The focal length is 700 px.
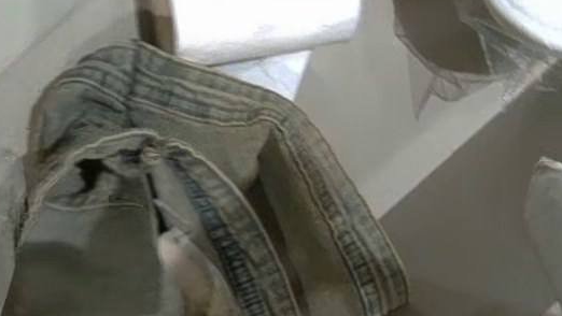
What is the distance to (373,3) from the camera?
43.4cm

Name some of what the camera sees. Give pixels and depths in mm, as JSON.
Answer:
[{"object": "denim", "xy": [169, 268], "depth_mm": 334}]

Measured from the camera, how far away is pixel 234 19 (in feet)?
1.16

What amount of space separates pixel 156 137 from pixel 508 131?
27.2 centimetres

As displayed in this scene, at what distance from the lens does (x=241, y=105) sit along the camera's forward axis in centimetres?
36.6

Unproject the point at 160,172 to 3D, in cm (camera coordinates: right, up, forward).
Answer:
(-5.9, -0.7, 33.4)

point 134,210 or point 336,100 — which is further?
point 336,100

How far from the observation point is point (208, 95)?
0.36 metres

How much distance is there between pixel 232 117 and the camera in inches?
14.31

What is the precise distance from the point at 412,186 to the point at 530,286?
0.413ft

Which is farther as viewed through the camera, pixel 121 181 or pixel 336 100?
pixel 336 100

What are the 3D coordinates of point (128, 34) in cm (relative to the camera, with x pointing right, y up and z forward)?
(-7.9, 6.4, 36.0)

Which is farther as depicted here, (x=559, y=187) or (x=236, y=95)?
(x=236, y=95)

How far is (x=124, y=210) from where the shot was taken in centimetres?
31.6

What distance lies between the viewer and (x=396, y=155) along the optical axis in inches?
18.38

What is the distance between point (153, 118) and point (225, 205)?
0.06m

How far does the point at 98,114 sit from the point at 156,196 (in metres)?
0.05

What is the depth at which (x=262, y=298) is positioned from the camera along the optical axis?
371mm
